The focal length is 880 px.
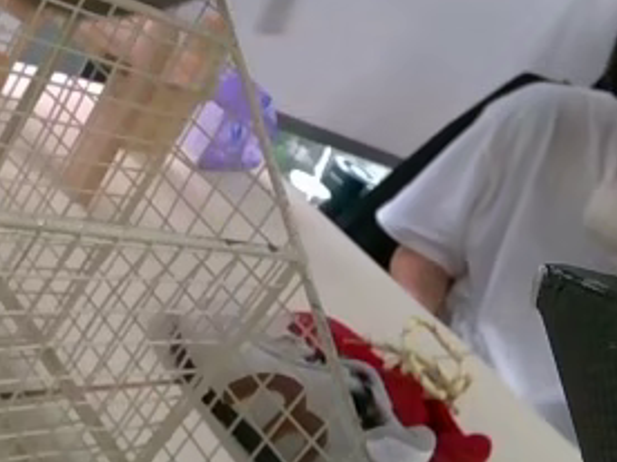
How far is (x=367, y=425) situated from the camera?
46.6 centimetres

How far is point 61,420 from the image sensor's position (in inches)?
14.92

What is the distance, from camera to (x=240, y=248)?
26.9 cm

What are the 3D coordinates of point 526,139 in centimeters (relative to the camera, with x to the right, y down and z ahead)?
(24.5, -10.5, 106.6)

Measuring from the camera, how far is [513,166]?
1075 millimetres

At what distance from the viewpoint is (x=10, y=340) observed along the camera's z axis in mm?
396

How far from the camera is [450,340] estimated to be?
2.734 ft

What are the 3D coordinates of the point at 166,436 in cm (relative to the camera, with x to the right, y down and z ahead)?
(-5.9, 8.6, 36.4)

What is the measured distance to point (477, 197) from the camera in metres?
1.10

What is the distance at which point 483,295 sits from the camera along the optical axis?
42.85 inches

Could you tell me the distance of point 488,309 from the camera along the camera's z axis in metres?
1.08

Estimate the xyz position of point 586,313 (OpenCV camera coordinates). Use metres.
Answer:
(0.028, 0.009, 0.098)
